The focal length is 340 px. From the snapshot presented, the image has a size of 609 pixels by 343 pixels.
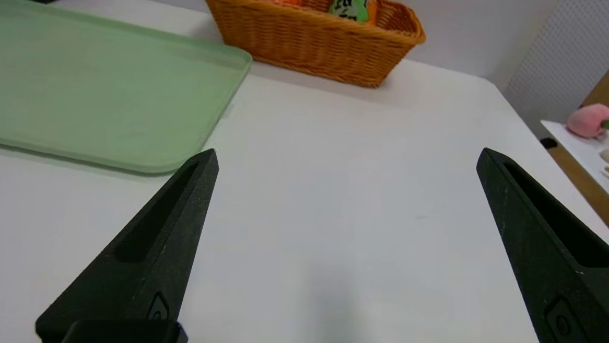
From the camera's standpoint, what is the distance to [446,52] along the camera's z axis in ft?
1.958

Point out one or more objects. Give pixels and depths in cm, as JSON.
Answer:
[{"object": "orange basket", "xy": [315, 36], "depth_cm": 42.4}]

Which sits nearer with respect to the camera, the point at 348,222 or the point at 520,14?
the point at 348,222

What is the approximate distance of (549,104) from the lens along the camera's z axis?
1.411m

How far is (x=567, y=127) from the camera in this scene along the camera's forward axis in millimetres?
1146

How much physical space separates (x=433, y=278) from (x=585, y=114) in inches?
47.74

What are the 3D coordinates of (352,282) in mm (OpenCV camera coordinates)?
(32, 73, 221)

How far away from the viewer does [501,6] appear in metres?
0.545

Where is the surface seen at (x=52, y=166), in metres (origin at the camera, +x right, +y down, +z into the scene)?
(-0.184, -0.004, 0.254)

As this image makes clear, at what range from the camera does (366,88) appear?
0.478 m

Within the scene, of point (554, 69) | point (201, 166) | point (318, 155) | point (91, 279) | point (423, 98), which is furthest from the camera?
point (554, 69)

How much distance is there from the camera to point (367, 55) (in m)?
0.430

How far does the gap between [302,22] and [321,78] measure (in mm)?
87

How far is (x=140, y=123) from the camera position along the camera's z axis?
1.023 feet

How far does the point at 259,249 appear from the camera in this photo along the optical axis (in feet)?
0.751

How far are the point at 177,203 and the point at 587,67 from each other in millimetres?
1721

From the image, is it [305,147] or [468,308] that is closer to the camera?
[468,308]

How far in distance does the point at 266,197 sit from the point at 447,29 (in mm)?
488
